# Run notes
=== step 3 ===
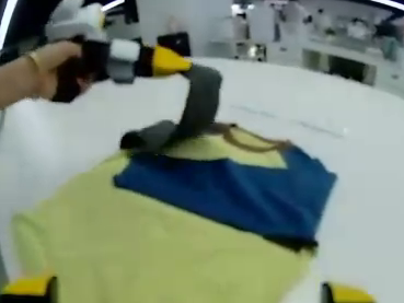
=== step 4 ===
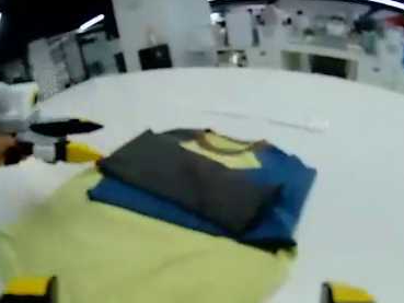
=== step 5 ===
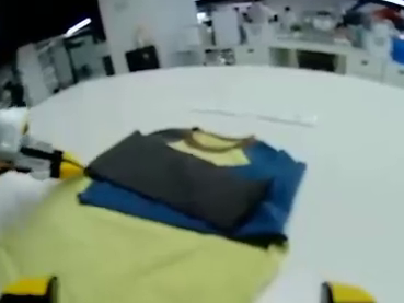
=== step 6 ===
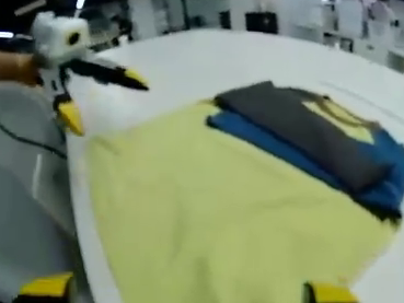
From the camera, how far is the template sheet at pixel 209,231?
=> The z-distance from the camera to the template sheet at pixel 209,231 is 195 mm.
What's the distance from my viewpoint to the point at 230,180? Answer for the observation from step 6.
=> From where the picture was taken, the point at 230,180 is about 247 mm away.
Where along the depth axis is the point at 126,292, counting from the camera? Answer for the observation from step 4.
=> The point at 126,292 lies at roughly 177 mm from the camera.
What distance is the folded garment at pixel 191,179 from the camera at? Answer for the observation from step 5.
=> The folded garment at pixel 191,179 is at a depth of 310 mm.
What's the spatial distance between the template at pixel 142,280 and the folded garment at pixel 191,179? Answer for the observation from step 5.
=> The actual distance between the template at pixel 142,280 and the folded garment at pixel 191,179 is close to 154 mm.
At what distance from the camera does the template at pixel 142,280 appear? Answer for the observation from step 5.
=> Along the camera's viewing axis, the template at pixel 142,280 is 189 mm out.
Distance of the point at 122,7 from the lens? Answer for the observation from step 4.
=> Relative to the camera, the point at 122,7 sits at a depth of 2670 mm.
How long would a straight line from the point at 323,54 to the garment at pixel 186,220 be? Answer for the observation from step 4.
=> The garment at pixel 186,220 lies at a distance from the point at 323,54 of about 2474 mm.
